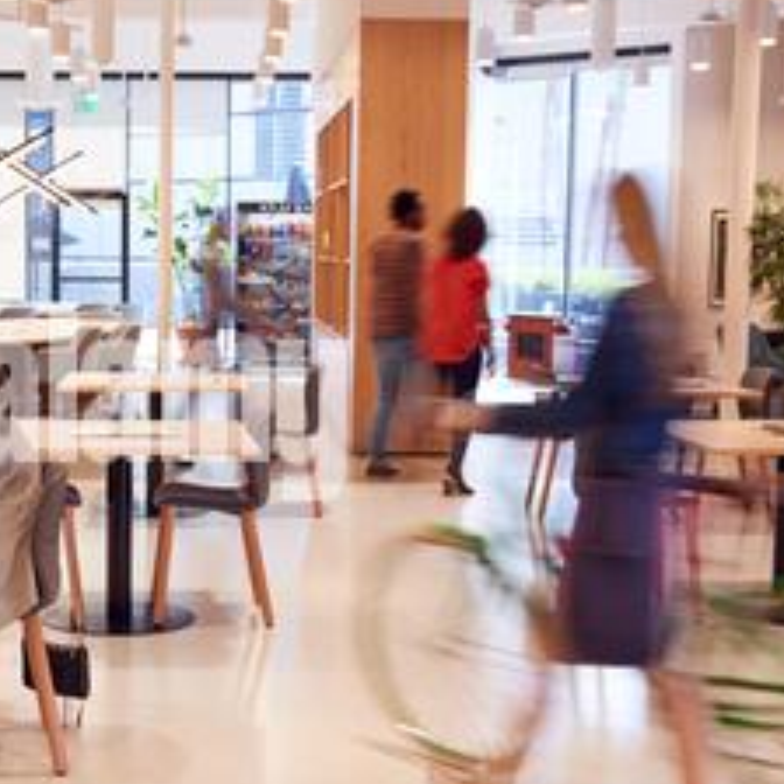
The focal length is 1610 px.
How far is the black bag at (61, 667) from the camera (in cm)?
479.7
